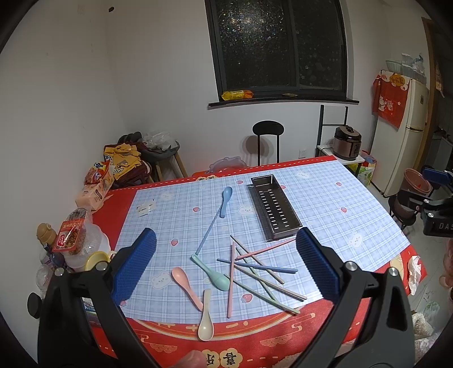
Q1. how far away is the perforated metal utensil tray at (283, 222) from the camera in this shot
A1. Roughly 54.5 cm

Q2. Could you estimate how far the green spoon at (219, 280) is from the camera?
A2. Roughly 39.8 cm

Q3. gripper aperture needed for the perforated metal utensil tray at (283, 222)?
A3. Roughly 9.5 cm

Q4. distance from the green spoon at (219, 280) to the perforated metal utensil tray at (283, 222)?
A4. Roughly 28.0 cm

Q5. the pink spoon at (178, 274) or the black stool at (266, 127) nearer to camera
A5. The pink spoon

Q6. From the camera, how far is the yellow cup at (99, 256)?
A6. Roughly 39.2 cm

